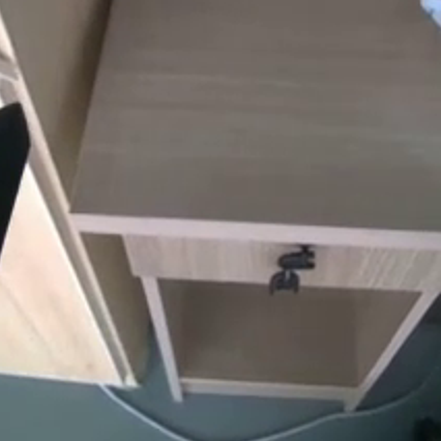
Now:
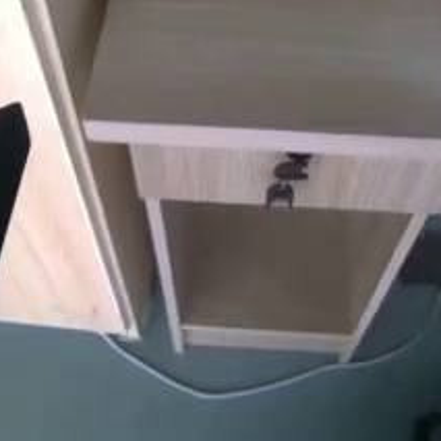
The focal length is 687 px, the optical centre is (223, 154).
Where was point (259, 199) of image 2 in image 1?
[262, 280]
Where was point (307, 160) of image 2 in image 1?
[314, 251]
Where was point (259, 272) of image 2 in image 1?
[261, 320]
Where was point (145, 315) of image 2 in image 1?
[143, 366]
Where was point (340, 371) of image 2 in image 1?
[346, 420]
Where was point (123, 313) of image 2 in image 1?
[119, 367]
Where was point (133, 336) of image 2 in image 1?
[130, 385]
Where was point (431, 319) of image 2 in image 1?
[440, 365]
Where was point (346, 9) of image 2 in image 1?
[355, 80]
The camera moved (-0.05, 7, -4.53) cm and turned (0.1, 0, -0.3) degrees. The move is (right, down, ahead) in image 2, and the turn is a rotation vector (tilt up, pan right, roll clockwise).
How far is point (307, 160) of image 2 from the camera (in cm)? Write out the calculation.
Match in image 1: (314, 251)
Lens distortion: small
Without the rotation = (314, 251) rotated by (-0.1, 0, 0.3) degrees = (314, 253)
Disparity in y = 253 − 160 = 93 px
Pixels from centre = 253 − 154 = 99 px
Depth = (focal length × move down − pixels from centre × move ahead) ÷ disparity = (687 × 7 − 99 × (-4.53)) ÷ 93 = (4809 − (-448.47)) ÷ 93 = 5257.47 ÷ 93 = 56.5 cm
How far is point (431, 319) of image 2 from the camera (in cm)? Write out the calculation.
Match in image 1: (440, 365)
Lens distortion: small
Without the rotation = (440, 365) rotated by (-0.1, 0, 0.3) degrees = (439, 367)
Disparity in y = 367 − 319 = 48 px
Pixels from centre = 367 − 154 = 213 px
Depth = (focal length × move down − pixels from centre × move ahead) ÷ disparity = (687 × 7 − 213 × (-4.53)) ÷ 48 = (4809 − (-964.89)) ÷ 48 = 5773.89 ÷ 48 = 120.3 cm
